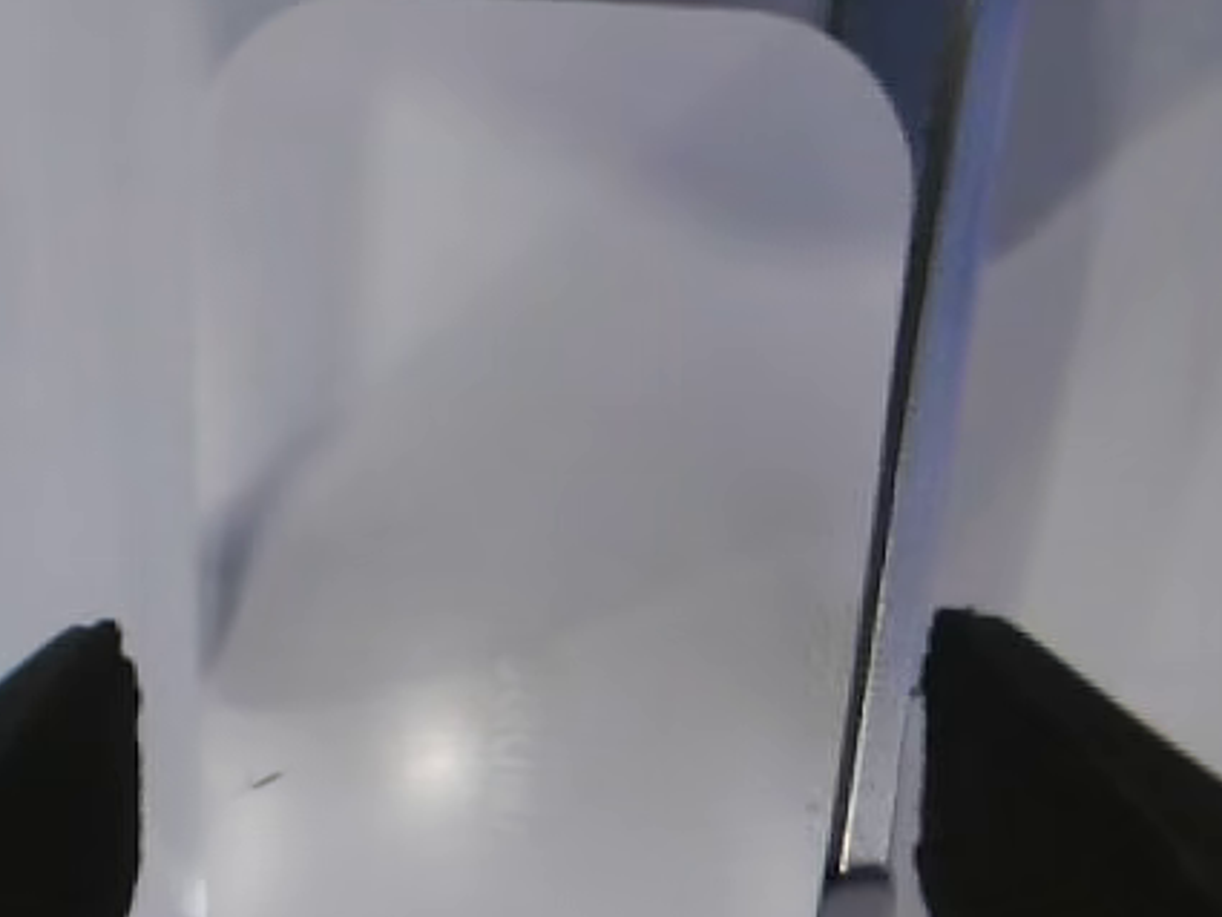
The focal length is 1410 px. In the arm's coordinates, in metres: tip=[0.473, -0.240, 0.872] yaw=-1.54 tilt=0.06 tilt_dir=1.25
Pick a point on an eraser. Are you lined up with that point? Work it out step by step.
Eraser: pixel (544, 553)
Where the gripper would land: (527, 639)
Error right in the picture ≈ 0.002 m
Error up in the picture ≈ 0.008 m
Picture right, in the arm's axes = (cos(yaw), sin(yaw)) = (cos(-1.54), sin(-1.54)) = (0.031, -1.000)
Picture up, in the arm's axes = (-sin(yaw), cos(yaw)) = (1.000, 0.031)
Move = error right × picture right + error up × picture up = 0.002 × (0.031, -1.000) + 0.008 × (1.000, 0.031) = (0.008, -0.002) m
Target = tip + move = (0.473, -0.240) + (0.008, -0.002) = (0.481, -0.242) m
Length of the move = √(0.008² + (-0.002)²) = 0.008 m
Lined up (within 0.02 m)? 0.008 < 0.02, so yes
